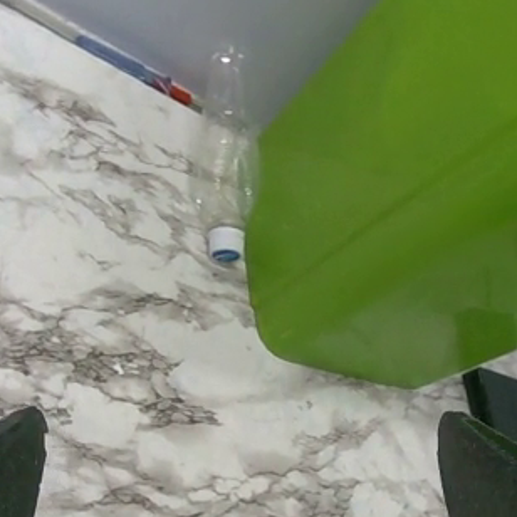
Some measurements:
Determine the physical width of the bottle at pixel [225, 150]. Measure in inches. 2.4 in
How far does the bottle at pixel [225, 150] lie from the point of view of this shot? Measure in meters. 0.654 m
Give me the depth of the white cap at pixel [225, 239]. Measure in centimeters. 56.8 cm
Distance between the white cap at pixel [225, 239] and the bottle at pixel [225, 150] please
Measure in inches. 5.3 in
